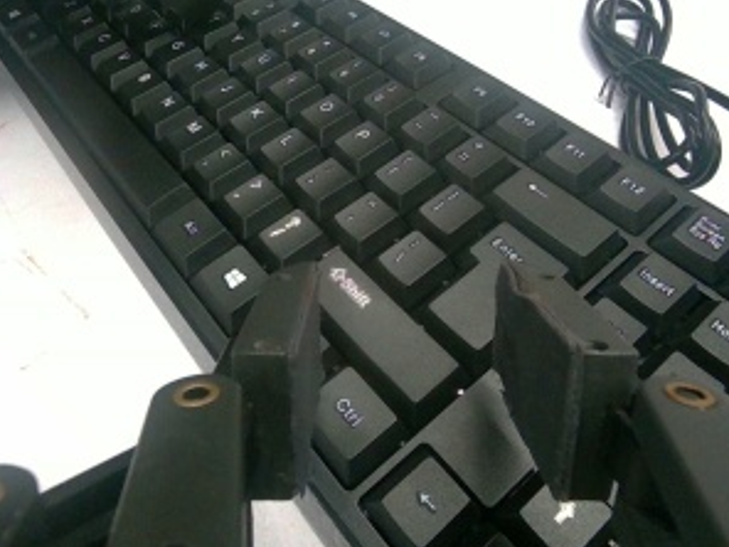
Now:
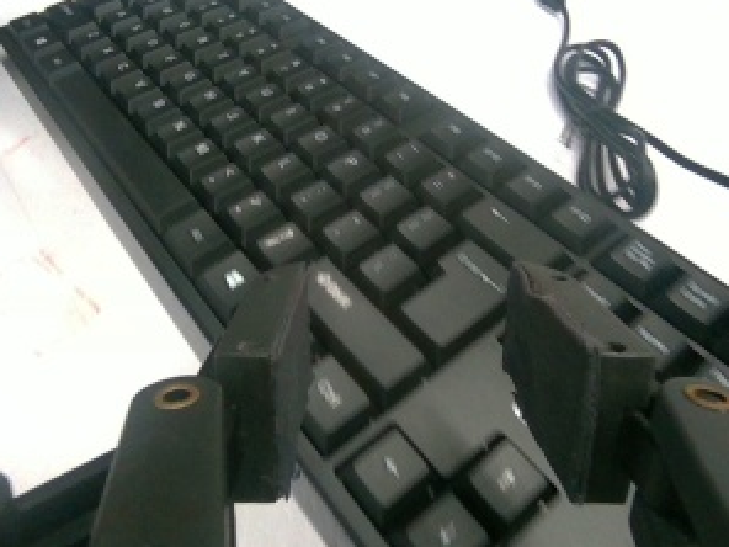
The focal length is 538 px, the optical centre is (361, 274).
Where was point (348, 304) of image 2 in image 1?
[365, 301]
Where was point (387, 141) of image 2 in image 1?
[403, 109]
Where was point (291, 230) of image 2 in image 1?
[298, 217]
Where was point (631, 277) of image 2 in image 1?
[698, 258]
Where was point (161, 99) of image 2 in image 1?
[147, 73]
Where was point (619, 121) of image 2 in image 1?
[669, 74]
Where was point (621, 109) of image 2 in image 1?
[667, 60]
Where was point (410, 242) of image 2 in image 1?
[435, 227]
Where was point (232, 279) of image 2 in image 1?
[232, 277]
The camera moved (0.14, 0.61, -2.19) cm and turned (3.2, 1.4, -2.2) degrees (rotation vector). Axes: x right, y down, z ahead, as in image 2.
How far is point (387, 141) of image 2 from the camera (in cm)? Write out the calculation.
In image 1: (403, 109)
Lens distortion: small
Corrected for the turn = (403, 109) rotated by (-3.2, -1.4, 2.2) degrees = (395, 143)
Parallax in x = 395 - 387 = 8 px, too small to triangulate
Estimated depth ≈ 19.7 cm
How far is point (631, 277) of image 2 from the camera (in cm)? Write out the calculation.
In image 1: (698, 258)
Lens distortion: small
Corrected for the turn = (698, 258) rotated by (-3.2, -1.4, 2.2) degrees = (680, 301)
Parallax in x = 680 - 631 = 49 px
Pixels from centre = 680 - 361 = 319 px
Depth = (focal length · move right - pixels from centre · move ahead) / parallax = (538 · 0.14 - 319 · (-2.19)) / 49 = (75.32 - (-698.61)) / 49 = 773.93 / 49 = 15.8 cm
